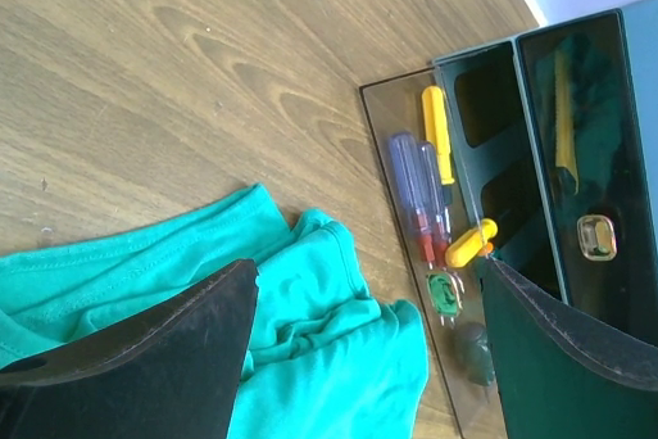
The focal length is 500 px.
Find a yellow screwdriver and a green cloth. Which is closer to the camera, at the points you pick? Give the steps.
Yellow screwdriver: at (436, 130), depth ≈ 41.2 cm
Green cloth: at (296, 331), depth ≈ 29.6 cm
Comparison: 29.6 < 41.2
Closer: green cloth
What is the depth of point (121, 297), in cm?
23.8
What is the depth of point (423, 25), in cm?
43.8
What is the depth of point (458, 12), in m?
0.48
